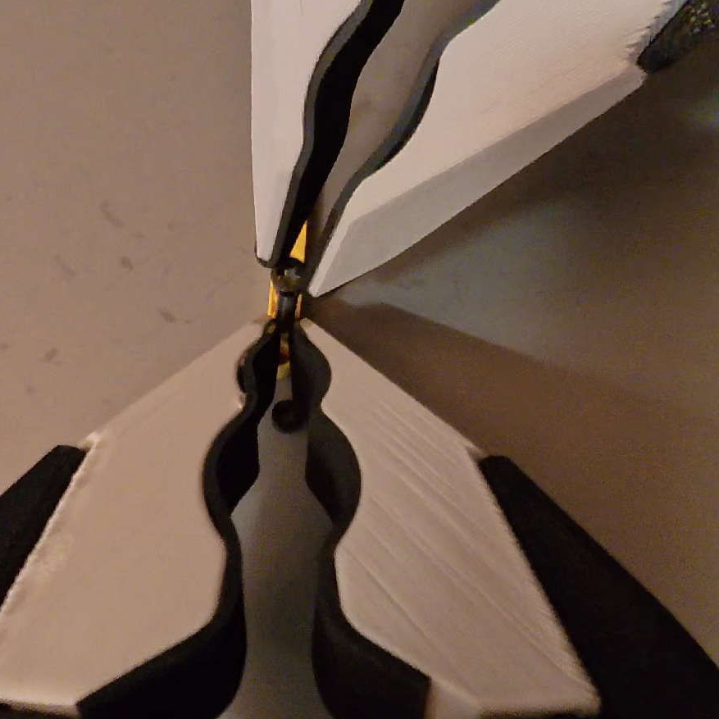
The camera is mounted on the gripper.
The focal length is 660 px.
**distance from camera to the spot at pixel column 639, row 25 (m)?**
around 0.091 metres

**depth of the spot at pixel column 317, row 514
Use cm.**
around 15.0 centimetres

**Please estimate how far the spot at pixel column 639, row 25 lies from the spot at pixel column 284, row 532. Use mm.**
around 112 millimetres

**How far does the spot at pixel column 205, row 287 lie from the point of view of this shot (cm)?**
around 16.4 centimetres

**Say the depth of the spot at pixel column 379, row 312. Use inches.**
around 6.6 inches

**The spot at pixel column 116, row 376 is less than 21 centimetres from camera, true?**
yes

